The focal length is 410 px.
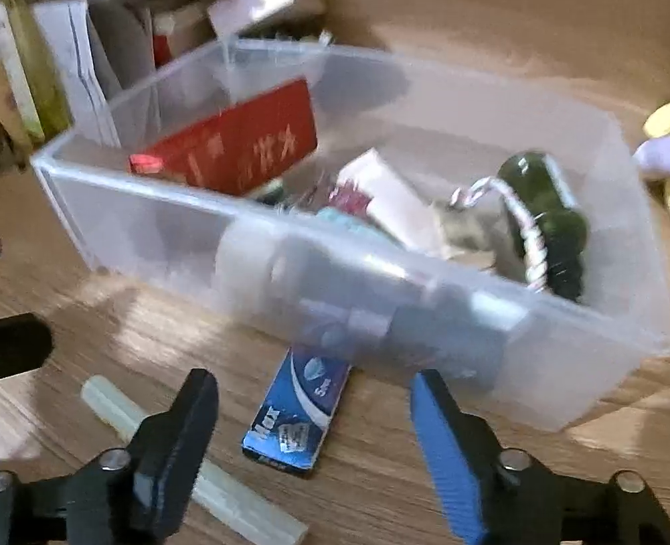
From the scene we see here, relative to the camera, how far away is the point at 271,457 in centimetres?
13.5

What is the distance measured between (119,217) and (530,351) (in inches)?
6.39

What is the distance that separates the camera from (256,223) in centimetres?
12.2

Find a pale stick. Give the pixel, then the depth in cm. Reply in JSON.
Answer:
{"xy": [252, 509], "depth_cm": 11.7}

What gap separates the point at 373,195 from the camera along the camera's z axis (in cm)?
22.3

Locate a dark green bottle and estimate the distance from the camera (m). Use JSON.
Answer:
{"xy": [540, 195], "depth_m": 0.183}

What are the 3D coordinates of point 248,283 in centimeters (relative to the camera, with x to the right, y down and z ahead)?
(-3.2, 0.4, 15.3)

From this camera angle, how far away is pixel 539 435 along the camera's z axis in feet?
0.474

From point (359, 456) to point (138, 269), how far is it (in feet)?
0.448

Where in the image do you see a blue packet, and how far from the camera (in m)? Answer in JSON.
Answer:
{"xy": [299, 412], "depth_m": 0.148}

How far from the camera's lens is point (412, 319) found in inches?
5.01

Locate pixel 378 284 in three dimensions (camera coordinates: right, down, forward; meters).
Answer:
(0.013, 0.004, 0.121)

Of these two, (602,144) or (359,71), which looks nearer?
(602,144)

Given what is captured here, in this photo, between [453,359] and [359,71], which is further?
[359,71]

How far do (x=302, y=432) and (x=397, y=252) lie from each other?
7.7 cm

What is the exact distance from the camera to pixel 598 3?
0.731 ft

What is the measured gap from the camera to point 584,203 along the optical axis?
0.680ft

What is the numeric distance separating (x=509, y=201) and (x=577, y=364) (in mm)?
96

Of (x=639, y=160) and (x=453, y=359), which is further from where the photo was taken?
(x=639, y=160)

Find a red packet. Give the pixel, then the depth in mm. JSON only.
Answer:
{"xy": [245, 148], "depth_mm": 219}

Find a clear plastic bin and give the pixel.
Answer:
(647, 302)

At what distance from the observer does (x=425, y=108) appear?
0.758 feet
